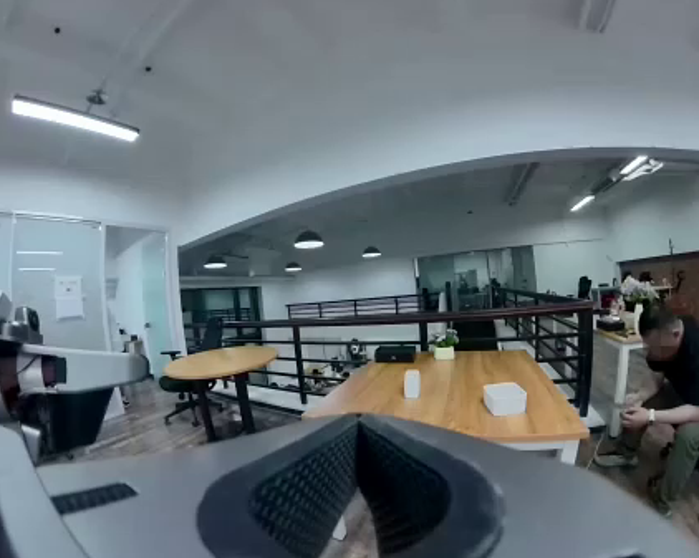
Operator: Does the gap between the lens and the spot at pixel 151,406 exceed 5 m?
Robot: No.
Operator: Where along the depth axis is the spot at pixel 333,192, counting from the camera? (in m) Digits only.
Robot: 2.28
Operator: Between the spot at pixel 285,105 and the spot at pixel 151,406, how far is it? (in m) Digits only.
Robot: 4.05
Operator: For my depth test, please say which of the spot at pixel 183,194 and the spot at pixel 285,105 is the farther object.
Robot: spot at pixel 183,194
Operator: Given 2 m, is the spot at pixel 178,103 nearer the camera than that?
Robot: No.
Operator: From this vantage point, how far off is the spot at pixel 453,101? (in m) Digits only.
Robot: 1.80
Operator: Estimate the camera's range to the spot at pixel 250,110. (in m) Digits only.
Robot: 2.73
Operator: Estimate how far the spot at pixel 178,103 lies from the spot at pixel 250,110 in the physical scene. (in m) Digits only.
Robot: 0.97
